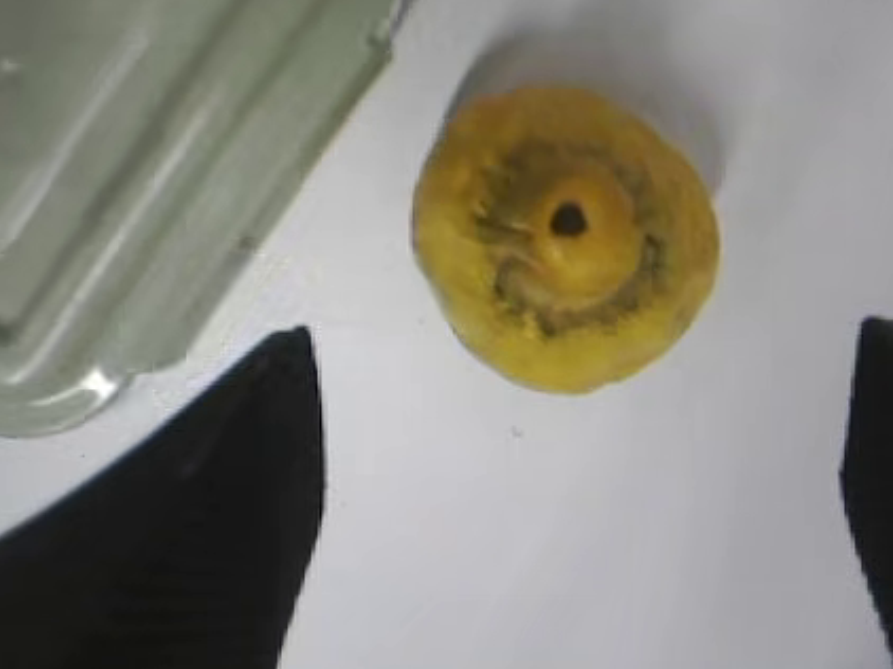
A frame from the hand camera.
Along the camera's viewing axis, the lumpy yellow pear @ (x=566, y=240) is 19 centimeters out.
